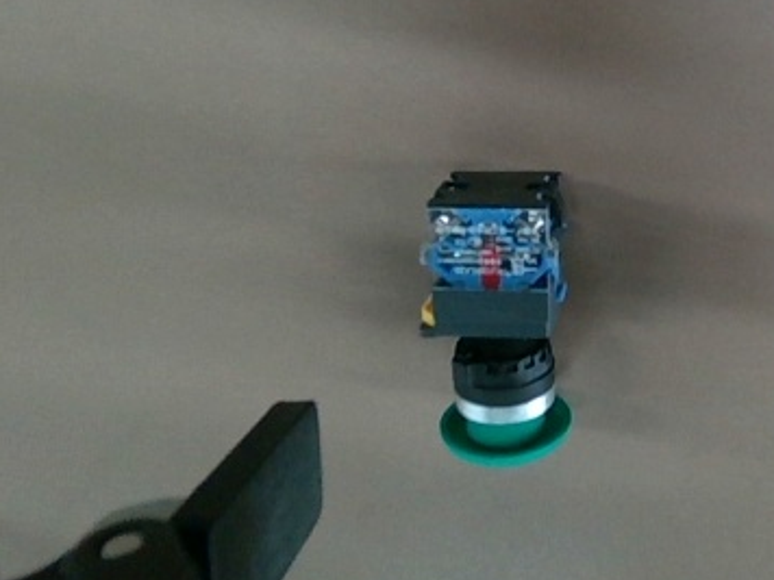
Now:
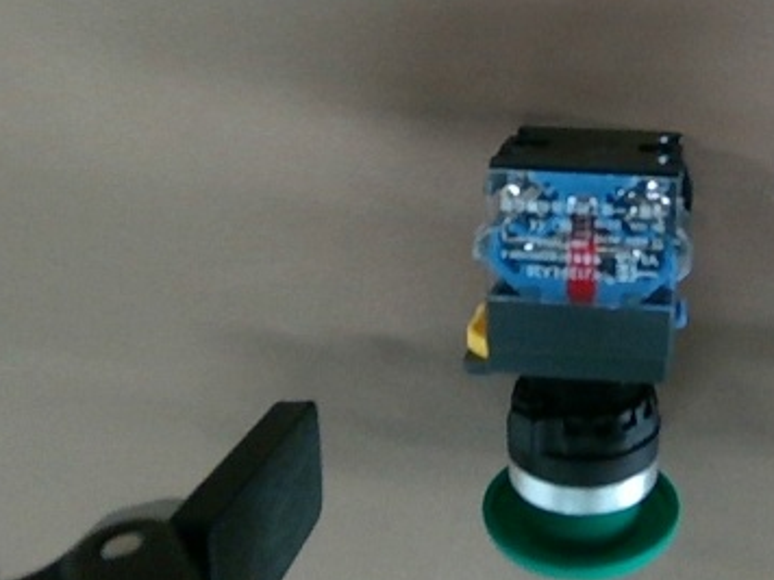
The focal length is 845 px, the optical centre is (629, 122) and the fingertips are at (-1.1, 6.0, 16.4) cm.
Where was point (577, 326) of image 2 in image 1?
[490, 304]
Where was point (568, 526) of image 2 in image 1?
[496, 432]
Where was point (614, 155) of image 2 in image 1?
[509, 193]
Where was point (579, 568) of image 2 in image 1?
[505, 459]
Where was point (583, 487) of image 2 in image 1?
[504, 406]
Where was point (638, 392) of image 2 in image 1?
[535, 344]
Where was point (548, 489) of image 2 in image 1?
[480, 409]
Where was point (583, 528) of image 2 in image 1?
[506, 433]
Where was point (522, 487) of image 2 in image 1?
[463, 409]
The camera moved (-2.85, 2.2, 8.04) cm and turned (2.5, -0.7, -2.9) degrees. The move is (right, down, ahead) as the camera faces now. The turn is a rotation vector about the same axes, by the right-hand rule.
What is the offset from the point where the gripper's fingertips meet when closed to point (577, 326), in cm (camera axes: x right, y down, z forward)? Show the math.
Same point in image 1: (490, 304)
Lens distortion: small
Corrected for the turn = (490, 304) rotated by (-2.5, 0.7, 2.9) degrees = (489, 335)
Parallax in x = 489 − 577 = -88 px
Pixels from centre = 489 − 629 = -140 px
Depth = (focal length × move right − pixels from centre × move ahead) ÷ parallax = (845 × (-2.85) − (-140) × 8.04) ÷ (-88) = (-2408.25 − (-1125.6)) ÷ (-88) = -1282.65 ÷ (-88) = 14.6 cm
Right of the camera = (x − centre x) × depth ÷ focal length = (577 − 629) × 14.6 ÷ 845 = -0.9 cm
Down from the camera = (y − centre y) × depth ÷ focal length = (326 − 122) × 14.6 ÷ 845 = 3.5 cm
Offset = (right, down, depth) − fingertips = (-0.9, 3.5, 14.6) − (-1.1, 6.0, 16.4) = (0.2, -2.5, -1.8) cm
Between the fingers? no
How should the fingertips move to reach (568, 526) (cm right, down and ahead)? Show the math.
Same point in image 1: (496, 432)
Lens distortion: small
Corrected for the turn = (496, 432) rotated by (-2.5, 0.7, 2.9) degrees = (488, 467)
Parallax in x = 488 − 568 = -80 px
Pixels from centre = 488 − 629 = -141 px
Depth = (focal length × move right − pixels from centre × move ahead) ÷ parallax = (845 × (-2.85) − (-141) × 8.04) ÷ (-80) = (-2408.25 − (-1133.64)) ÷ (-80) = -1274.61 ÷ (-80) = 15.9 cm
Right of the camera = (x − centre x) × depth ÷ focal length = (568 − 629) × 15.9 ÷ 845 = -1.1 cm
Down from the camera = (y − centre y) × depth ÷ focal length = (526 − 122) × 15.9 ÷ 845 = 7.6 cm
Offset = (right, down, depth) − fingertips = (-1.1, 7.6, 15.9) − (-1.1, 6.0, 16.4) = (0.0, 1.6, -0.5) cm
Between the fingers? maybe
